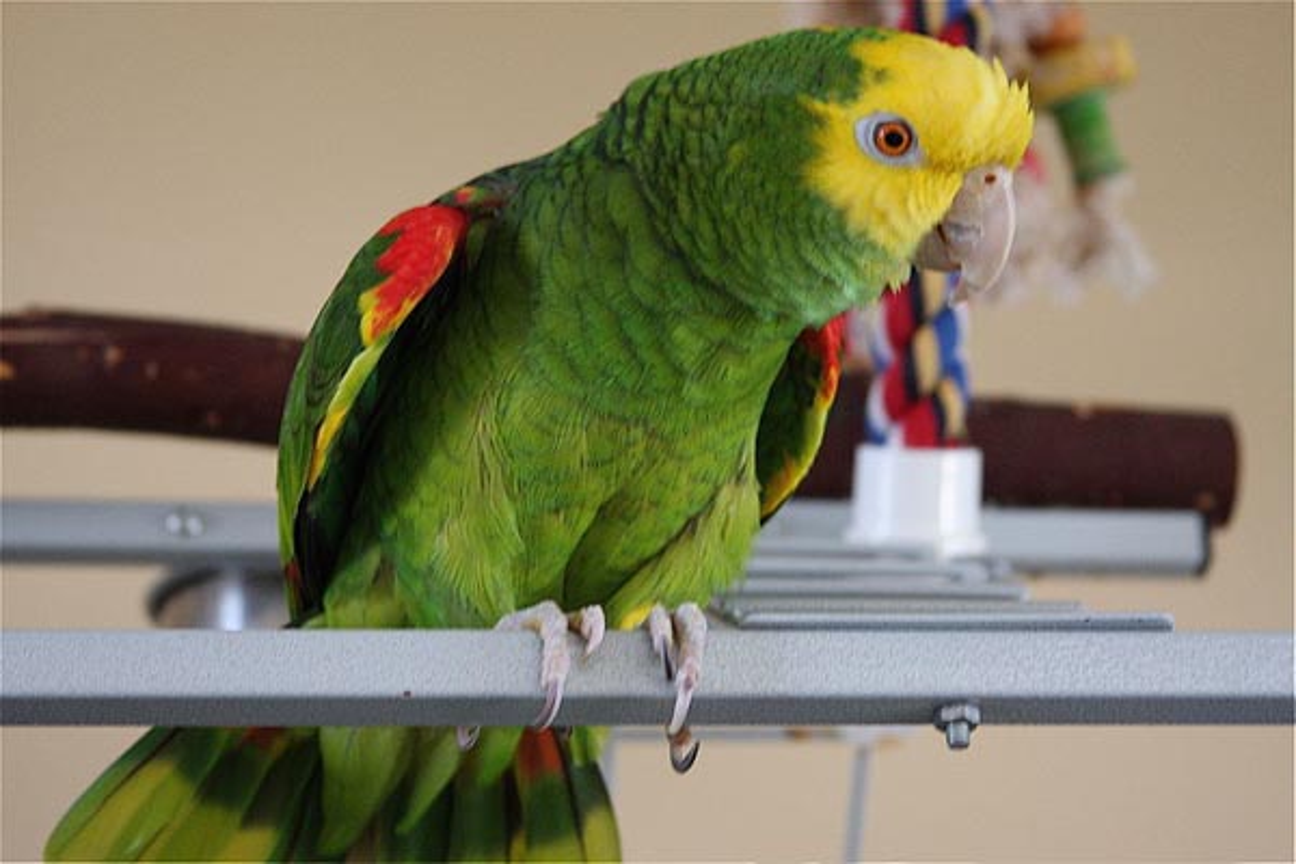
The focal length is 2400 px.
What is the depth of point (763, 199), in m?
0.64
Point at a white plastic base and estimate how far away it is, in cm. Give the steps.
Location: (916, 500)
Endpoints: (854, 491), (979, 508)
Size in pixels = sqrt((979 - 854)**2 + (508 - 491)**2) = 126 px
Actual size ~ 4.3 cm
Distance = focal length * actual size / size in pixels = 2400 * 4.3 / 126 = 81.9 cm
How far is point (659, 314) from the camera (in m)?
0.66
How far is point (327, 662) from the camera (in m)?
0.54
